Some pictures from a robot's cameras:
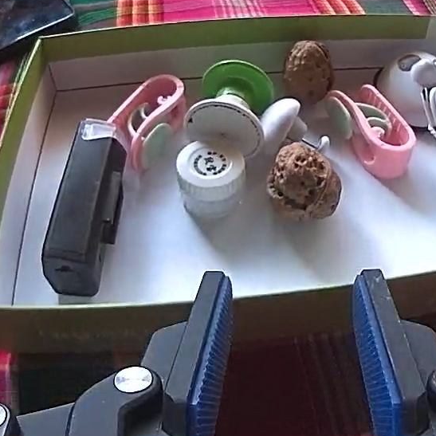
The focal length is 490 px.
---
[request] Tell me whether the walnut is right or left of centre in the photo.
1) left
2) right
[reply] 2)
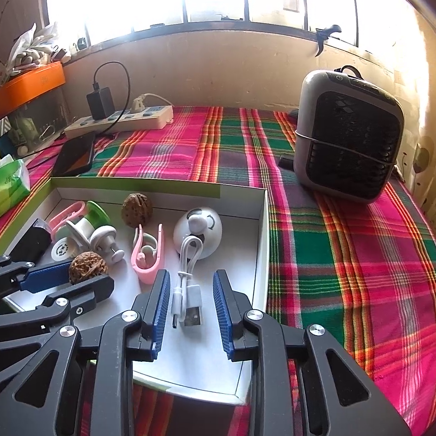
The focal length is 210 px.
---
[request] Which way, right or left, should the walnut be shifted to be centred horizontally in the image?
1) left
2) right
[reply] 2)
